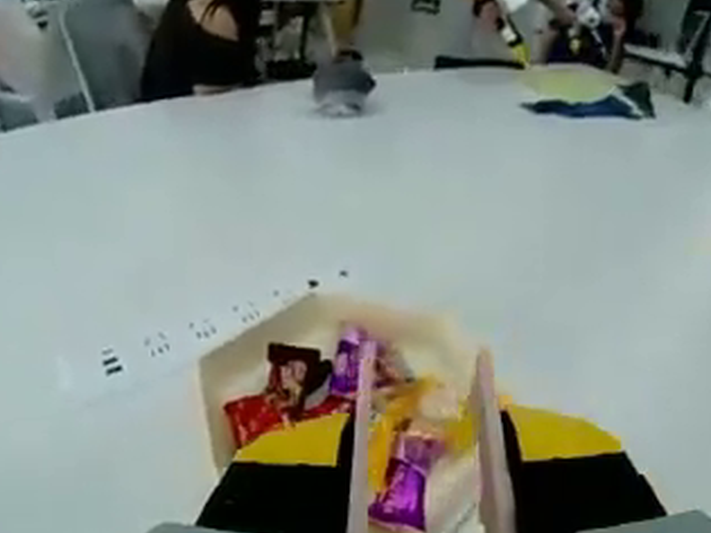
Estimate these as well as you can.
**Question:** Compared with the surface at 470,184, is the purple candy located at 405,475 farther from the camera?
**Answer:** no

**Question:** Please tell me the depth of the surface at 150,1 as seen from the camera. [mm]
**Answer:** 2098mm

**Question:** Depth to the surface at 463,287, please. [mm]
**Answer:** 461mm

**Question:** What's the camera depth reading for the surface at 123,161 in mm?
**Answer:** 609mm

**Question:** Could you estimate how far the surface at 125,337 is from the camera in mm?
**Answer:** 365mm

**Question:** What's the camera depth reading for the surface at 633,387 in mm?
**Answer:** 355mm

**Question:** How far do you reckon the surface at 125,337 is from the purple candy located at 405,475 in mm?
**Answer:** 246mm

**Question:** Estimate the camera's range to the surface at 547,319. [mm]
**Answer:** 428mm

